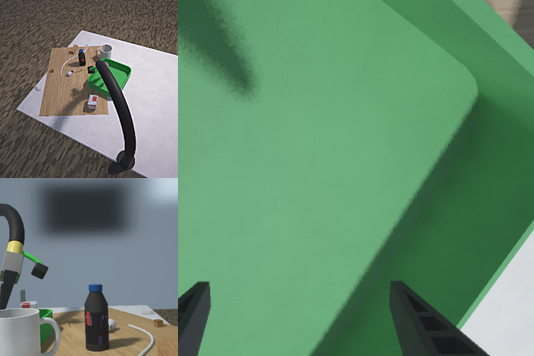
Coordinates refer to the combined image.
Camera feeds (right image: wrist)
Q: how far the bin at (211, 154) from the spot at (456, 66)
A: About 125 millimeters.
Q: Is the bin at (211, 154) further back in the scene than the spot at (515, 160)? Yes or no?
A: No.
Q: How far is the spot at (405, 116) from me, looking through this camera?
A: About 226 millimeters.
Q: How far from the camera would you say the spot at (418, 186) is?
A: About 258 millimeters.
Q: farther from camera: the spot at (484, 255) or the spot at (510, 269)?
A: The spot at (510, 269).
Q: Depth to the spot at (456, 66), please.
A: About 230 millimeters.
